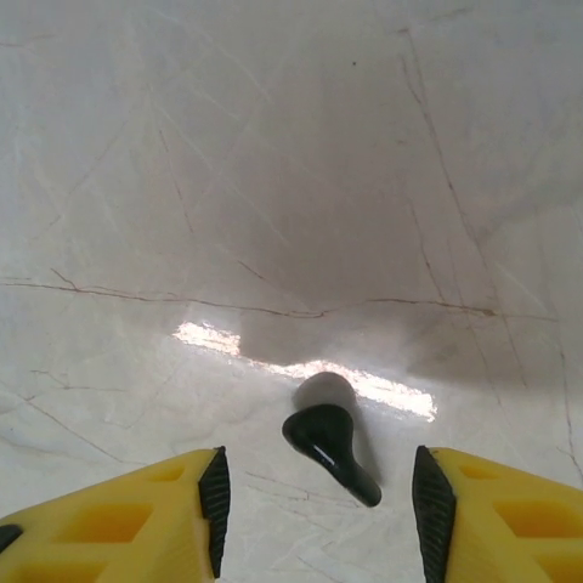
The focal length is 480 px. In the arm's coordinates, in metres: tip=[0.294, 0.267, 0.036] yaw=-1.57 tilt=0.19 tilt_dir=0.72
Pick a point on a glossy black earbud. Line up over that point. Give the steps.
Glossy black earbud: at (320, 430)
Spot straight below the gripper: (329, 420)
Offset right in the picture ≈ -0.002 m
Offset up in the picture ≈ -0.002 m
Picture right, in the arm's axes = (cos(yaw), sin(yaw)) = (cos(-1.57), sin(-1.57)) = (0.001, -1.000)
Picture up, in the arm's axes = (-sin(yaw), cos(yaw)) = (1.000, 0.001)
Move = offset right · picture right + offset up · picture up = -0.002 · (0.001, -1.000) + (-0.002) · (1.000, 0.001) = (-0.002, 0.002) m
Target = tip + move = (0.294, 0.267) + (-0.002, 0.002) = (0.292, 0.269) m
Length of the move = √((-0.002)² + 0.002²) = 0.003 m
Lined up already (within 0.02 m)? 0.003 < 0.02, so yes
